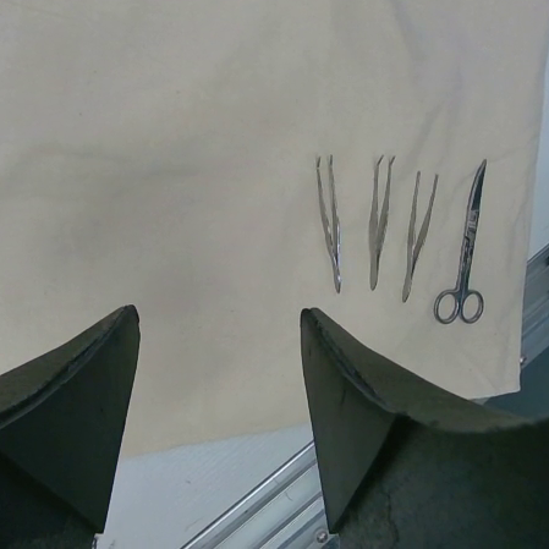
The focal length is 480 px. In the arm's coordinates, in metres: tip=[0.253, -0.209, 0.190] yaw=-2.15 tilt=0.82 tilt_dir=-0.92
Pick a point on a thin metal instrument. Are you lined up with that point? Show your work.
Thin metal instrument: at (415, 242)
Spot straight below the gripper: (143, 254)
Offset right in the image ≈ 0.211 m
Offset up in the image ≈ 0.002 m
Image right, in the arm's axes = (cos(yaw), sin(yaw)) = (cos(-2.15), sin(-2.15)) = (-0.547, -0.837)
Image up, in the arm's axes = (-sin(yaw), cos(yaw)) = (0.837, -0.547)
Move = offset right · image right + offset up · image up = 0.211 · (-0.547, -0.837) + 0.002 · (0.837, -0.547) = (-0.114, -0.178) m
New position = tip + move = (0.253, -0.209) + (-0.114, -0.178) = (0.139, -0.387) m
Length of the move = √((-0.114)² + (-0.178)²) = 0.211 m
Lined up (within 0.02 m)? 0.211 ≥ 0.02, so no
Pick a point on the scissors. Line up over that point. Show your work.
Scissors: at (461, 292)
Spot straight below the gripper: (143, 254)
Offset right in the image ≈ 0.264 m
Offset up in the image ≈ -0.041 m
Image right, in the arm's axes = (cos(yaw), sin(yaw)) = (cos(-2.15), sin(-2.15)) = (-0.547, -0.837)
Image up, in the arm's axes = (-sin(yaw), cos(yaw)) = (0.837, -0.547)
Move = offset right · image right + offset up · image up = 0.264 · (-0.547, -0.837) + (-0.041) · (0.837, -0.547) = (-0.179, -0.199) m
New position = tip + move = (0.253, -0.209) + (-0.179, -0.199) = (0.074, -0.408) m
Length of the move = √((-0.179)² + (-0.199)²) = 0.268 m
Lined up already (within 0.02 m)? 0.268 ≥ 0.02, so no
